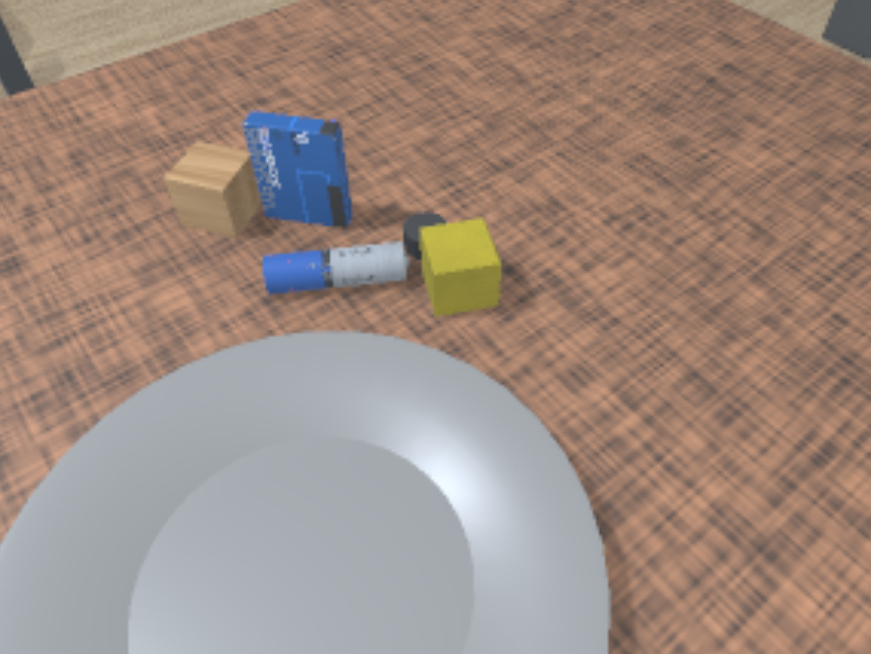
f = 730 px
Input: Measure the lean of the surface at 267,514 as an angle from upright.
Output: 90 deg
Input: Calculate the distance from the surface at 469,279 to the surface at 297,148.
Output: 103 millimeters
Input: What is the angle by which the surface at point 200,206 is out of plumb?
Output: 0 deg
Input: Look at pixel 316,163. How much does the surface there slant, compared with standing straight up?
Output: 0 deg
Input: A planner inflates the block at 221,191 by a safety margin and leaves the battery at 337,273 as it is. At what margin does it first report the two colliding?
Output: 33 millimeters
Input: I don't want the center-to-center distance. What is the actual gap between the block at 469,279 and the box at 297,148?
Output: 49 millimeters
